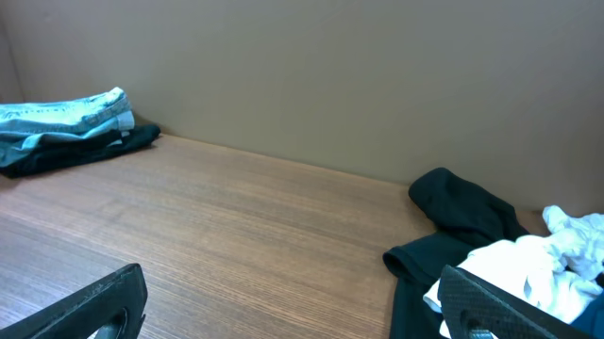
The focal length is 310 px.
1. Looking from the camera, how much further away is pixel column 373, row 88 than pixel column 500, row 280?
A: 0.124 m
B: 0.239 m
B: 0.239 m
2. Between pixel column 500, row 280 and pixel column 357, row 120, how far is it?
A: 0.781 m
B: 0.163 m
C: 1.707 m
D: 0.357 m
D: 0.357 m
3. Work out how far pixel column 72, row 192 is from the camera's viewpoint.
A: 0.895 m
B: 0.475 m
B: 0.475 m
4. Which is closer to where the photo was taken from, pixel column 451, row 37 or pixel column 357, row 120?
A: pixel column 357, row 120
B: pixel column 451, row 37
B: pixel column 451, row 37
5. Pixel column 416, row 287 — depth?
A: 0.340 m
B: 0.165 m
A: 0.340 m
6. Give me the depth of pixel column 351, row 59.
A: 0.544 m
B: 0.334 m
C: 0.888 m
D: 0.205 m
A: 0.544 m
